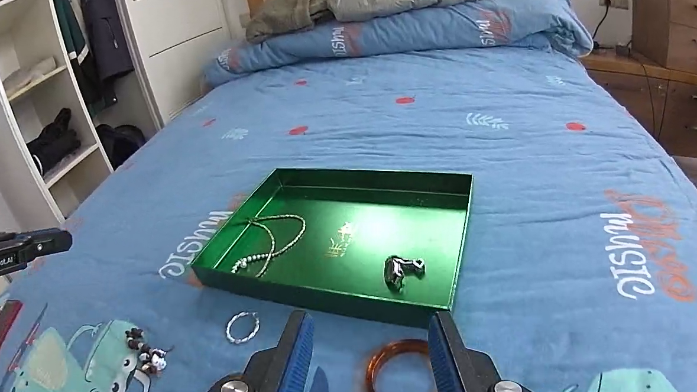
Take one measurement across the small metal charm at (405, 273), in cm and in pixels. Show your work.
Physical size: about 4.5 cm
Edge pixels: (383, 273), (425, 273)
Size in pixels = 425 - 383 = 42 px
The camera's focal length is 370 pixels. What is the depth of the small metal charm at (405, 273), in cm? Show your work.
Depth = focal length * physical size / size in pixels = 370 * 4.5 / 42 = 39.6 cm
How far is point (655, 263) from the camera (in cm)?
31.7
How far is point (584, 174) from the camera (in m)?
0.474
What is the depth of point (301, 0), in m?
1.245
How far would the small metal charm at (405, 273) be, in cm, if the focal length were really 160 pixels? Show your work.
Depth = focal length * physical size / size in pixels = 160 * 4.5 / 42 = 17.1 cm
